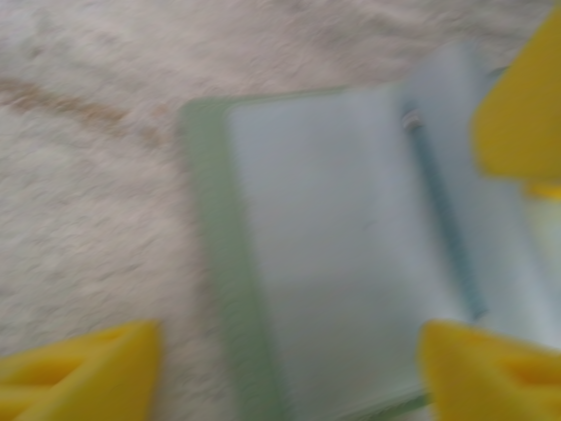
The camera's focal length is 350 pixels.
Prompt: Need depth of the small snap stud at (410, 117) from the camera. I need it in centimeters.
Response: About 11.4 centimetres

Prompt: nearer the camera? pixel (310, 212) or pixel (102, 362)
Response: Pixel (102, 362)

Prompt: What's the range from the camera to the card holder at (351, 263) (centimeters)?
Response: About 10.4 centimetres

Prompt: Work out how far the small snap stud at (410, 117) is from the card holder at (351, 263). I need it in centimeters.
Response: About 5.2 centimetres

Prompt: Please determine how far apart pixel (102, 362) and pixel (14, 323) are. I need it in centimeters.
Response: About 4.7 centimetres

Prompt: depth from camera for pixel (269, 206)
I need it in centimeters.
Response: About 10.6 centimetres

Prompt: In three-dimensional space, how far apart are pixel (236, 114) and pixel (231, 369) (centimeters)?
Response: About 7.9 centimetres

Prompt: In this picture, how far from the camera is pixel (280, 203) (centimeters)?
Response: About 10.6 centimetres

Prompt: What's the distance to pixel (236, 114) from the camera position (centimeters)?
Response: About 11.5 centimetres

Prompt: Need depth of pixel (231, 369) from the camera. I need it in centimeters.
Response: About 9.5 centimetres

